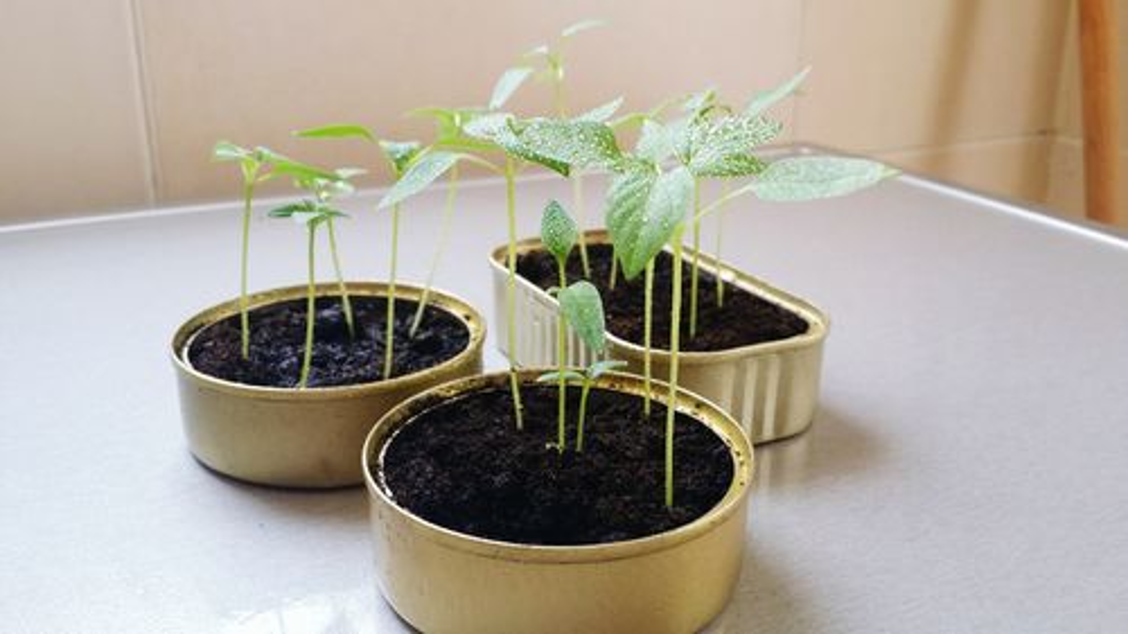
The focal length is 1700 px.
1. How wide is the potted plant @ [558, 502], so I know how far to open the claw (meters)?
Around 0.082 m, I'd say.
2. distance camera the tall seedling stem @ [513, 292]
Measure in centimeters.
Estimated at 41.9 cm.
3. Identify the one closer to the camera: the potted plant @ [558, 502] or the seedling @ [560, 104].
It looks like the potted plant is nearer.
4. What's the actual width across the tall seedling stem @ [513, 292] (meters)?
roughly 0.002 m
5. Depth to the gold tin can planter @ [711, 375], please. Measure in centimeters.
The depth is 44.3 cm.
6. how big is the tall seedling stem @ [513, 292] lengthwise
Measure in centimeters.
I make the tall seedling stem @ [513, 292] about 6.7 cm.
